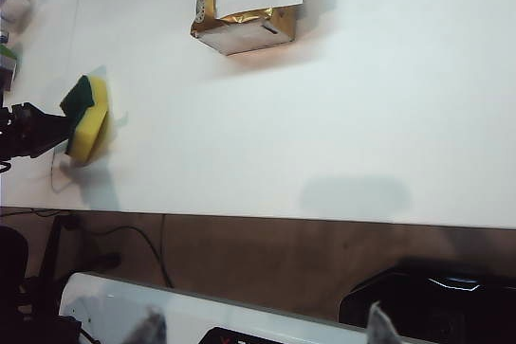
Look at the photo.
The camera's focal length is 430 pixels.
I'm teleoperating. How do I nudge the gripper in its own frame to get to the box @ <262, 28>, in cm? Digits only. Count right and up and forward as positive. [-4.3, -3.8, 34.7]
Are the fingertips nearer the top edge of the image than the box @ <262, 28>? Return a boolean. False
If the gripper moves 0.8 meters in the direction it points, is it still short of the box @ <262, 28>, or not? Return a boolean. False
